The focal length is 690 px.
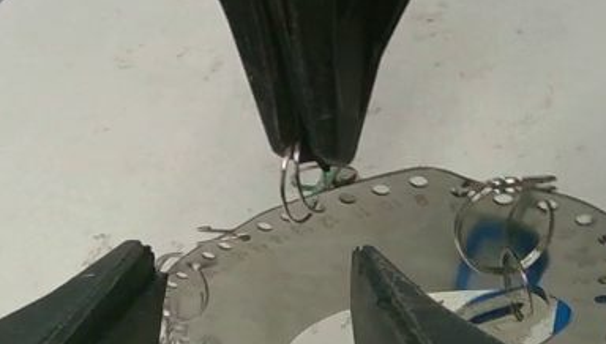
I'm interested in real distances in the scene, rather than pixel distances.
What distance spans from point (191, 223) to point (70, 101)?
203 millimetres

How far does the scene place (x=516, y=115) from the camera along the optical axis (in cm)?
41.9

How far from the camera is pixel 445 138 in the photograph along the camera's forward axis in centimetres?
42.2

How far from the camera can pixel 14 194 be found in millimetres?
490

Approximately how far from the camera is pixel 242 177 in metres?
0.443

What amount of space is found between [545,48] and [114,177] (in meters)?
0.305

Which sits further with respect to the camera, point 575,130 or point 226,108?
point 226,108

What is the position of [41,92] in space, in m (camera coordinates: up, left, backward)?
(0.069, 0.226, -0.580)

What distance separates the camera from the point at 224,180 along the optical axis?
0.445 metres

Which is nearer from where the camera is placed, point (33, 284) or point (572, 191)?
point (572, 191)

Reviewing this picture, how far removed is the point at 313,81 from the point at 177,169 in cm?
33.0

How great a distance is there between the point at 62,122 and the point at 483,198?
0.455 meters

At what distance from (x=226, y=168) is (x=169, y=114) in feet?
0.282

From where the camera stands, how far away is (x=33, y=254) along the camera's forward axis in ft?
1.445

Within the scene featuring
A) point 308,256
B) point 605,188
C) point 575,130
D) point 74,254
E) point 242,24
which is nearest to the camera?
point 242,24

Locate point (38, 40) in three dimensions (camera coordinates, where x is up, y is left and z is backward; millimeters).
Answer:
(128, 257, -651)

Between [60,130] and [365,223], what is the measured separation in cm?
43.0

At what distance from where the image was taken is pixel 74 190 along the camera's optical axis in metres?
0.477

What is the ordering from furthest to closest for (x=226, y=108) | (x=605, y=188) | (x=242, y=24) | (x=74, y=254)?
(x=226, y=108), (x=74, y=254), (x=605, y=188), (x=242, y=24)

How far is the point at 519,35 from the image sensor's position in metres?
0.473

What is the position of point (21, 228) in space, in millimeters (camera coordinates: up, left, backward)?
(-39, 195, -462)

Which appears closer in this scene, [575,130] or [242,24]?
[242,24]

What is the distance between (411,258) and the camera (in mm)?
163
